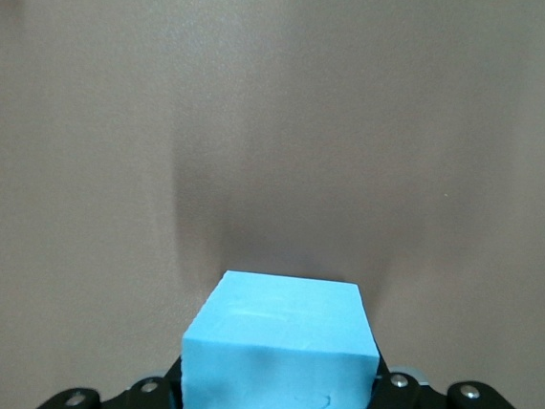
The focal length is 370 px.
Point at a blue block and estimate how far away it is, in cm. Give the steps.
Location: (281, 352)
Edges: (182, 354), (378, 354)
Apparent size = 378 - 182 = 196 px
True size ≈ 6.0 cm
Depth = focal length × true size / apparent size = 370 × 6.0 / 196 = 11.3 cm
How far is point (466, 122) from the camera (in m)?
0.16
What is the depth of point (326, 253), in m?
0.17
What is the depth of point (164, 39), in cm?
15.1
